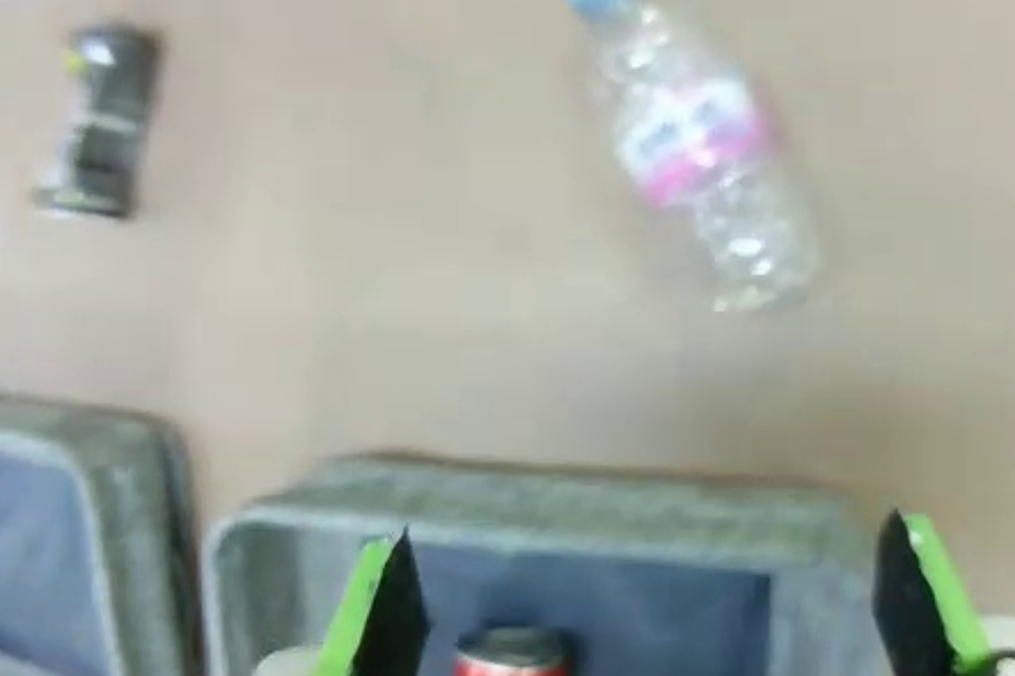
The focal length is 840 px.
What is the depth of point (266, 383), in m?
0.416
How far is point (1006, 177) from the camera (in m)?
0.345
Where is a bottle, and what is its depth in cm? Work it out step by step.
Location: (693, 152)
Opposite edges: (621, 168), (750, 81)
Size in pixels = sqrt((750 - 621)^2 + (168 - 81)^2) = 156 px
Real size ≈ 6.6 cm
Depth = focal length * real size / size in pixels = 840 * 6.6 / 156 = 35.5 cm
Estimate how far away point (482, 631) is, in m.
0.388
